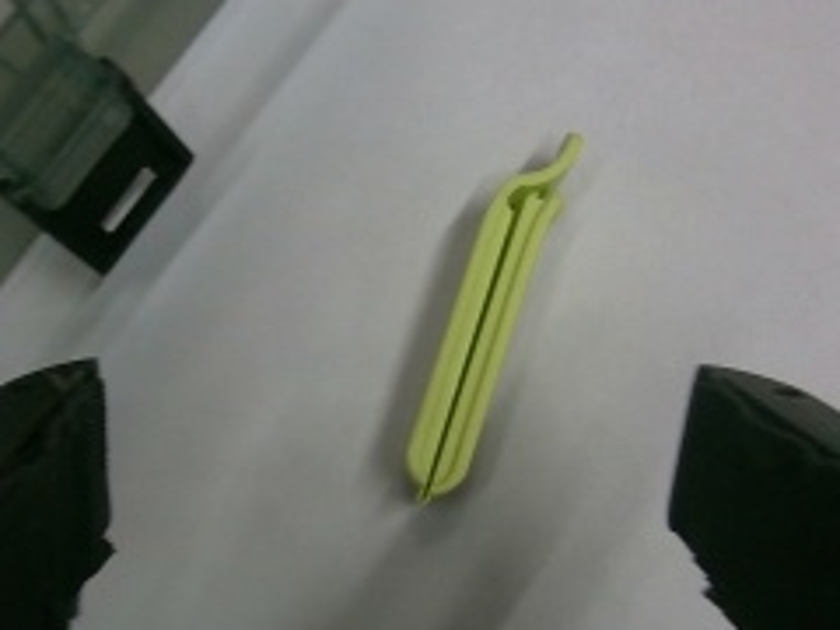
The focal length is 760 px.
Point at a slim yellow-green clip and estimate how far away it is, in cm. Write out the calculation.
Location: (484, 337)
Opposite edges: (420, 498), (539, 165)
Size in pixels = √((539 - 420)² + (498 - 165)²) = 354 px
True size ≈ 5.9 cm
Depth = focal length × true size / size in pixels = 760 × 5.9 / 354 = 12.7 cm
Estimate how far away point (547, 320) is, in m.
0.14
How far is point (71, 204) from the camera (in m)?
0.12
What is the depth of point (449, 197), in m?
0.14
